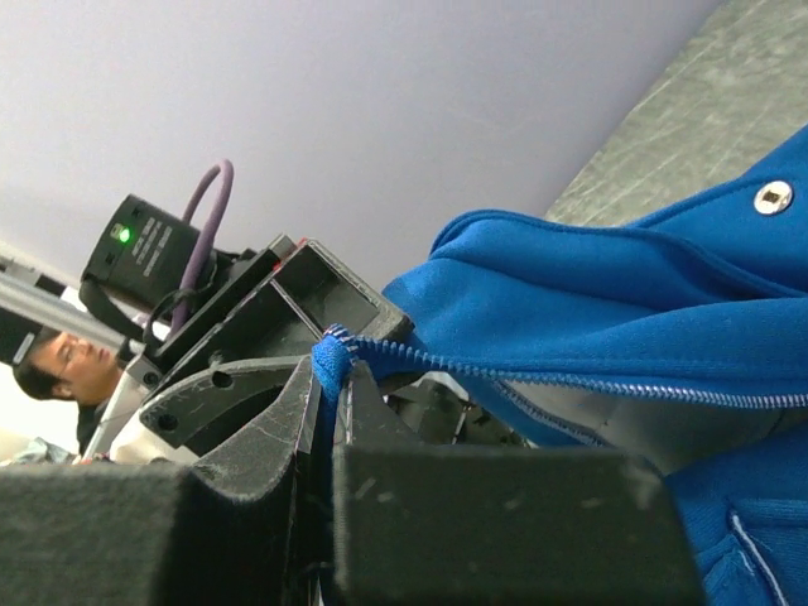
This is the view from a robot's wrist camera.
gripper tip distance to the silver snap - 33.0 centimetres
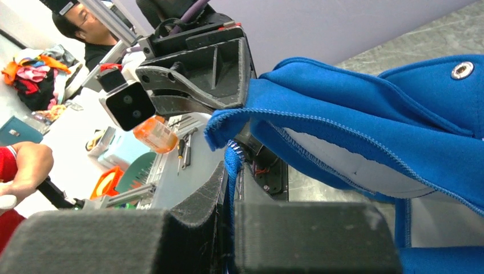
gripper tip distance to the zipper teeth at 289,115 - 4.4 centimetres
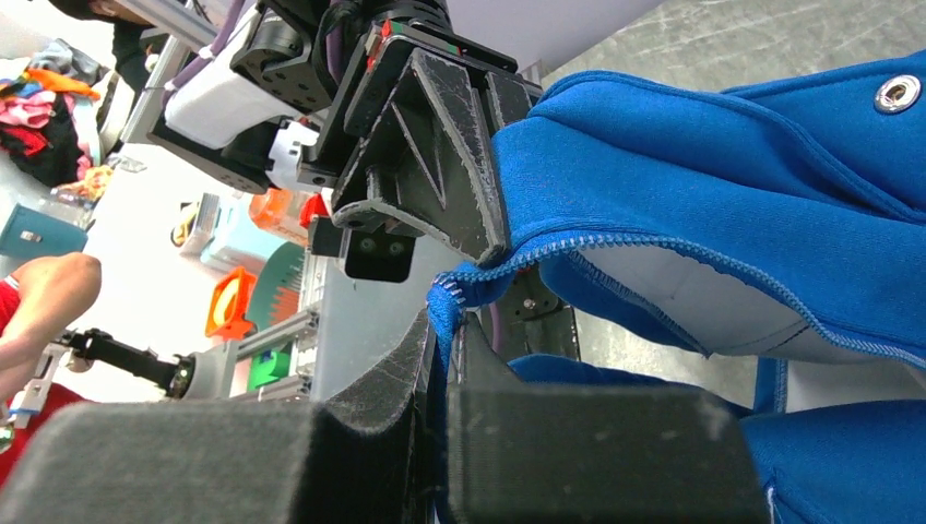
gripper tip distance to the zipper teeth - 4.0 centimetres
